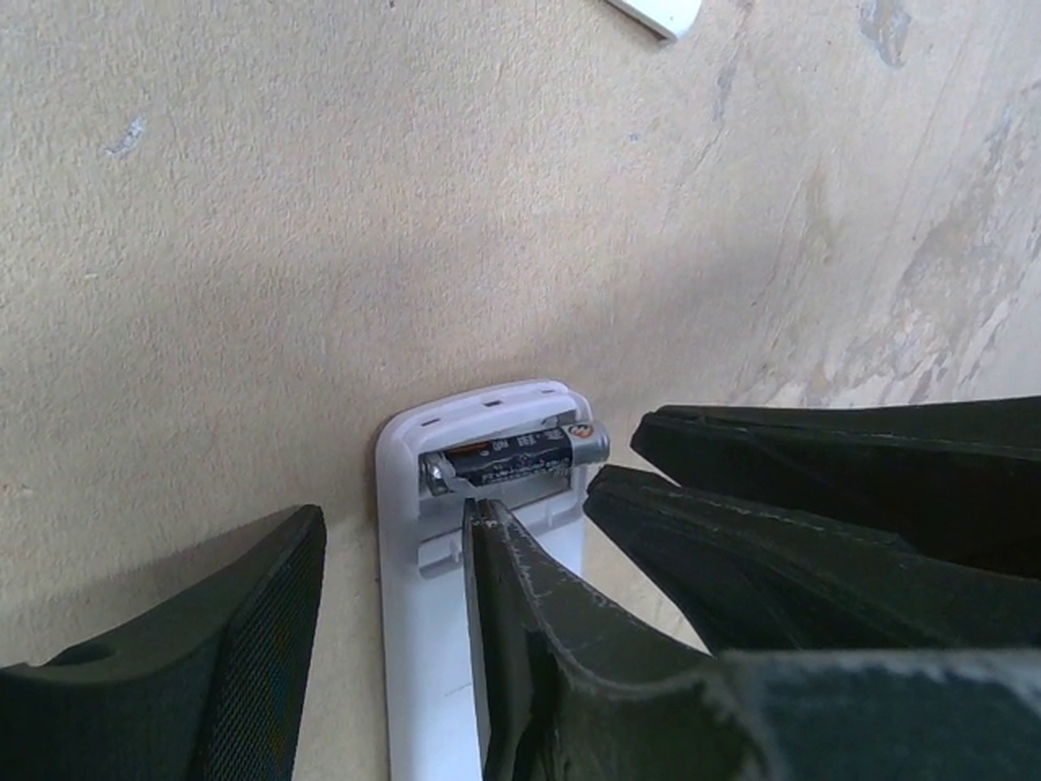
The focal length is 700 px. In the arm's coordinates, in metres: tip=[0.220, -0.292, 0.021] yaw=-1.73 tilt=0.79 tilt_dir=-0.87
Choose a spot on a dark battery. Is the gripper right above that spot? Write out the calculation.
Dark battery: pixel (503, 459)
Where the gripper would land: (402, 511)
Offset right in the image ≈ 0.023 m
Offset up in the image ≈ 0.008 m
Image right, in the arm's axes = (cos(yaw), sin(yaw)) = (cos(-1.73), sin(-1.73)) = (-0.159, -0.987)
Image up, in the arm's axes = (-sin(yaw), cos(yaw)) = (0.987, -0.159)
Move = offset right * image right + offset up * image up = 0.023 * (-0.159, -0.987) + 0.008 * (0.987, -0.159) = (0.004, -0.024) m
Goal = tip + move = (0.220, -0.292) + (0.004, -0.024) = (0.224, -0.316) m
Distance to move = sqrt(0.004^2 + (-0.024)^2) = 0.024 m
Lined up (within 0.02 m)? 0.024 >= 0.02, so no
